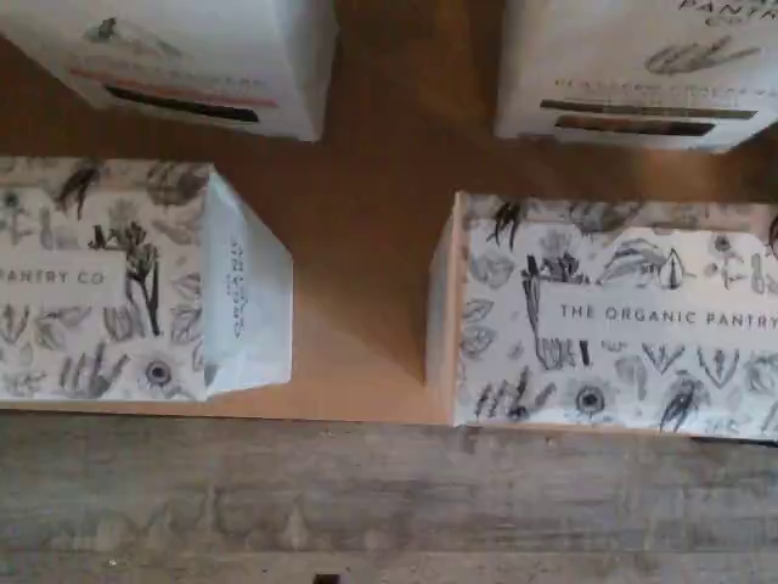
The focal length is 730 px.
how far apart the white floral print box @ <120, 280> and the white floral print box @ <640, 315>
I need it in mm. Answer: 136
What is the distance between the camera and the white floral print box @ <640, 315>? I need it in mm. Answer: 191
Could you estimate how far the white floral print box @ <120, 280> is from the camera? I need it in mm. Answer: 193
